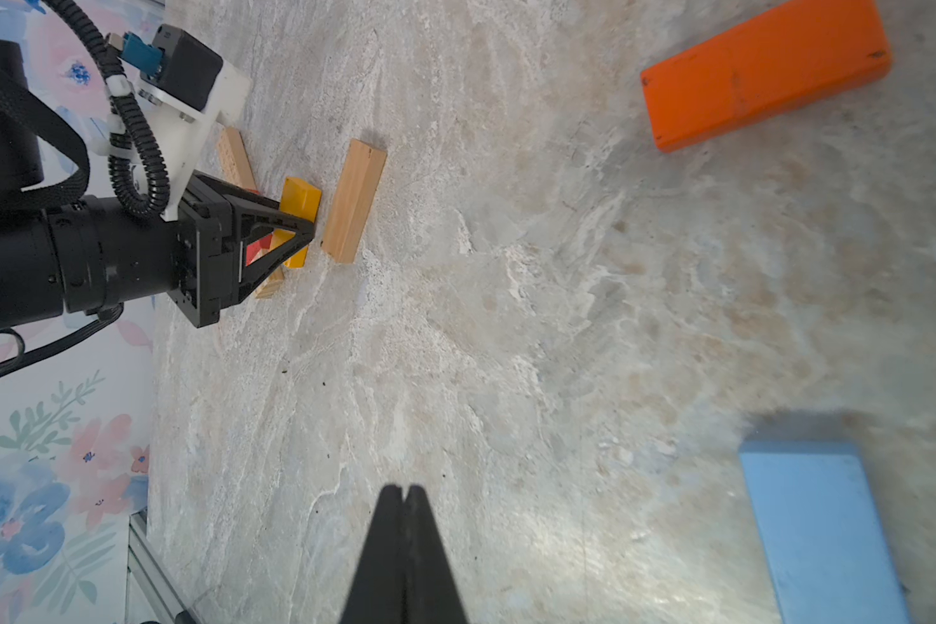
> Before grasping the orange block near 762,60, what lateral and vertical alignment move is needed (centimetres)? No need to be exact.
About 12 centimeters to the right and 8 centimeters up.
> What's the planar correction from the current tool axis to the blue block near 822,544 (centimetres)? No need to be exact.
The in-plane displacement from the gripper axis to the blue block near 822,544 amounts to 13 centimeters to the right and 4 centimeters down.
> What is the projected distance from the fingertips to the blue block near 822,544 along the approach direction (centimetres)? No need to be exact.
Estimated 2 centimeters.
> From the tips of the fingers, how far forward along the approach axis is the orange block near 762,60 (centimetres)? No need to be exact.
Around 10 centimeters forward.
